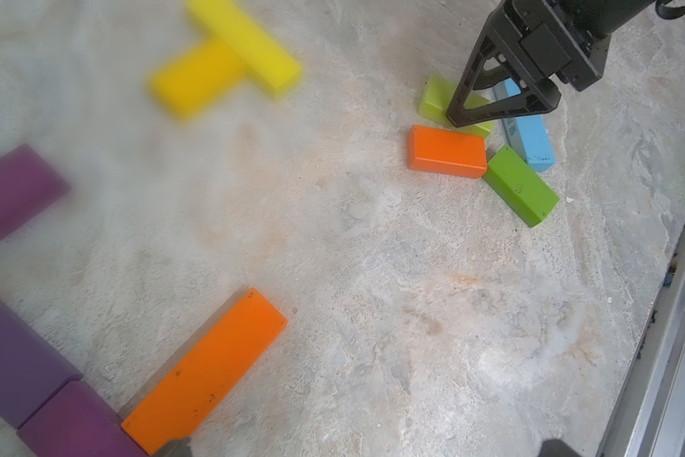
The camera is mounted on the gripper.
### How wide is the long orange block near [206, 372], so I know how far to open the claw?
around 1.1 in

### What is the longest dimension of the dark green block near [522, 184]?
around 2.3 in

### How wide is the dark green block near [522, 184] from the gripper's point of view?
around 1.3 in

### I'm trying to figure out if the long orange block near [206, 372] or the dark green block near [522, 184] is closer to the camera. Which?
the long orange block

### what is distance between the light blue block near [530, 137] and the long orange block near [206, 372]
around 11.1 in

